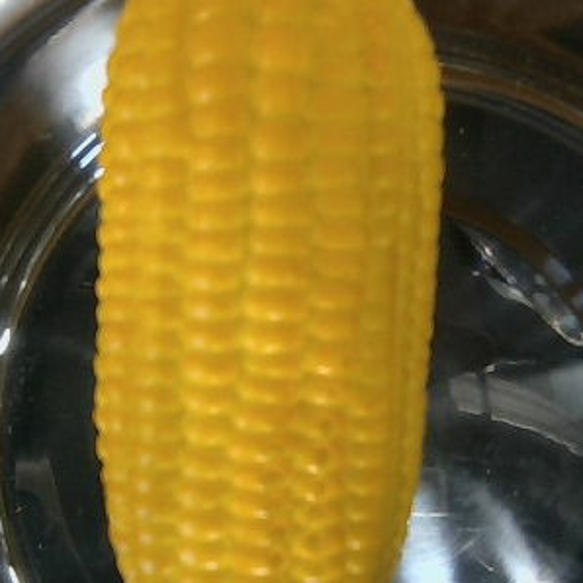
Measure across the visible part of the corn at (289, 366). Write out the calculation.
Physical size ≈ 5.1 cm
Edge pixels: (94, 364), (427, 368)
Apparent size = √((427 − 94)² + (368 − 364)²) = 333 px
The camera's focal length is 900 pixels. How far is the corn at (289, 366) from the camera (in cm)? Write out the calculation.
Distance from the camera = focal length × physical size / apparent size = 900 × 5.1 / 333 = 13.8 cm
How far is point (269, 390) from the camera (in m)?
0.128
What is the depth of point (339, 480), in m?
0.130
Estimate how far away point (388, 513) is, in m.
0.135
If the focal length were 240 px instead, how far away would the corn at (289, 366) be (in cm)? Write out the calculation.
Distance from the camera = focal length × physical size / apparent size = 240 × 5.1 / 333 = 3.7 cm
